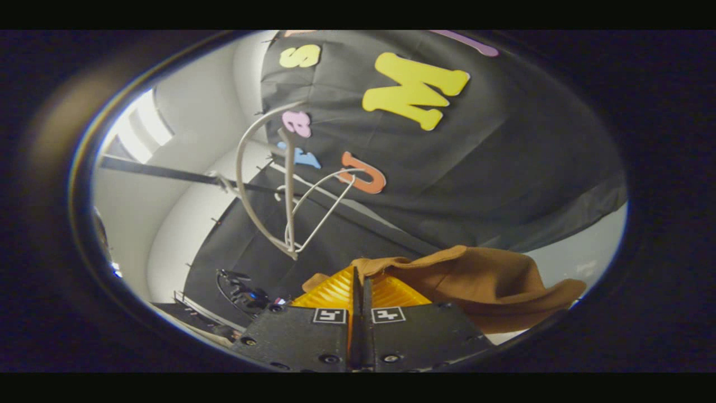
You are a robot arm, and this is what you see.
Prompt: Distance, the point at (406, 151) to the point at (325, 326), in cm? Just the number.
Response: 71.7

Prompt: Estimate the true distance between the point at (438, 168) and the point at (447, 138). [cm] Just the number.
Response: 17.0

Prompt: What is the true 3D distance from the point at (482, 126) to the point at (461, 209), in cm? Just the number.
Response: 51.3

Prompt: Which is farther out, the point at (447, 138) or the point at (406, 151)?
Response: point at (406, 151)

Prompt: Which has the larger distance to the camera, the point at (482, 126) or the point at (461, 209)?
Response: point at (461, 209)

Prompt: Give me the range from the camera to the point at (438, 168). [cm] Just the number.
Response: 64.6

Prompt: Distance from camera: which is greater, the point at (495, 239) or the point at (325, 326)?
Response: point at (495, 239)

